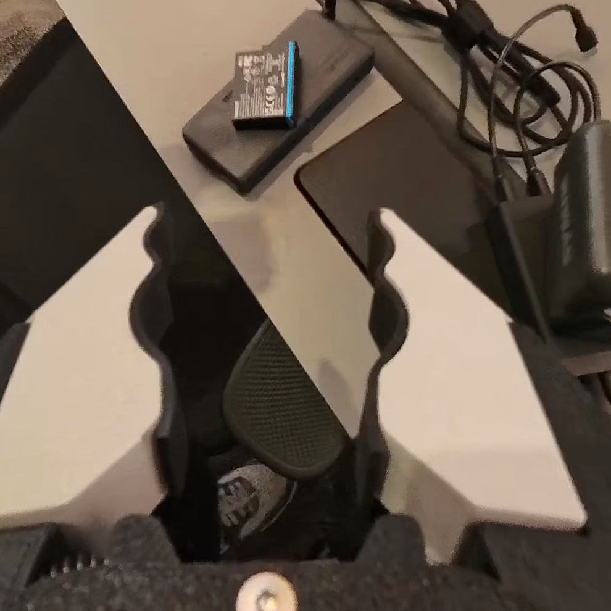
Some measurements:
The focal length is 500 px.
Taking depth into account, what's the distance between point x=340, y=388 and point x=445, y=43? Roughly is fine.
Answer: About 25 centimeters.
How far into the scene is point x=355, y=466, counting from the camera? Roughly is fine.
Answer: About 33 centimeters.
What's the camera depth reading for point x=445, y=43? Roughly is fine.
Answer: About 34 centimeters.
